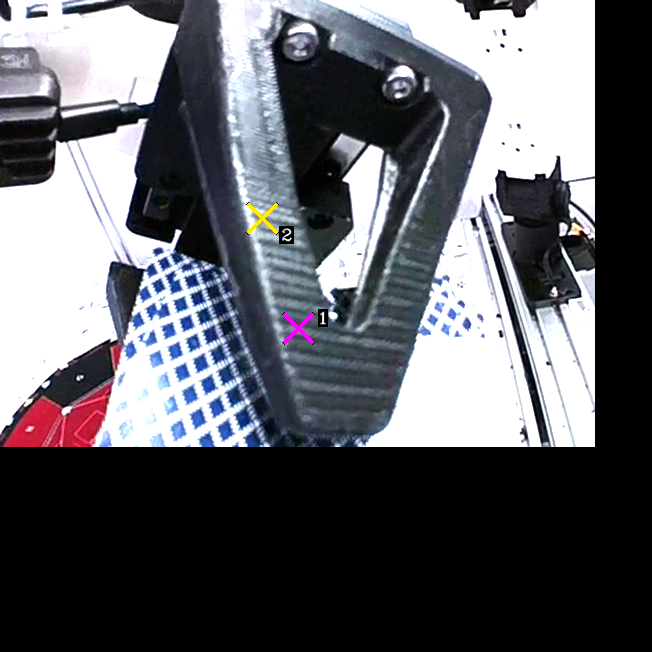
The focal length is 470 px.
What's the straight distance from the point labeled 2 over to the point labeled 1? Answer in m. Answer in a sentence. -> In the real scene, the point labeled 2 and the point labeled 1 are separated by 0.016 meters, point to point.
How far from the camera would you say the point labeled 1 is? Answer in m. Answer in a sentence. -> From the lens, the point labeled 1 is about 0.061 meters away.
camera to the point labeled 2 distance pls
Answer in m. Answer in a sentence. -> From where the picture was taken, the point labeled 2 is about 0.065 meters away.
